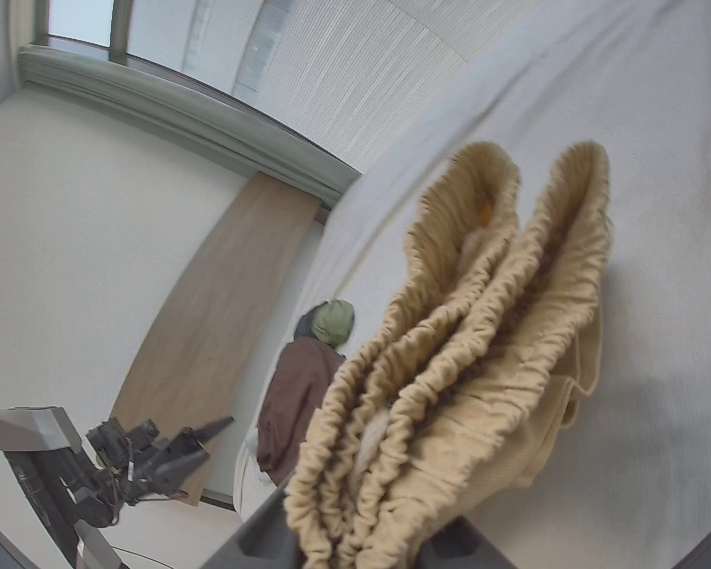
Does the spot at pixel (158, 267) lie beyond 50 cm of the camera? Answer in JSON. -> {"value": true}
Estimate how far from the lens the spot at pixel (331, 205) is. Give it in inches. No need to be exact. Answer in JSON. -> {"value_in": 58}
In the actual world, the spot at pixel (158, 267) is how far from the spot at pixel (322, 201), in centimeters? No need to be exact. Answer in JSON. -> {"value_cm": 89}
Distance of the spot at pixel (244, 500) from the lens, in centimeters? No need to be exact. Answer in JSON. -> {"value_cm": 60}
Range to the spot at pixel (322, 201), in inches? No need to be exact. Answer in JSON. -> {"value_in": 58}
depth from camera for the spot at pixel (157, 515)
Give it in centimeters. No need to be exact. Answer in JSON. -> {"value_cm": 56}
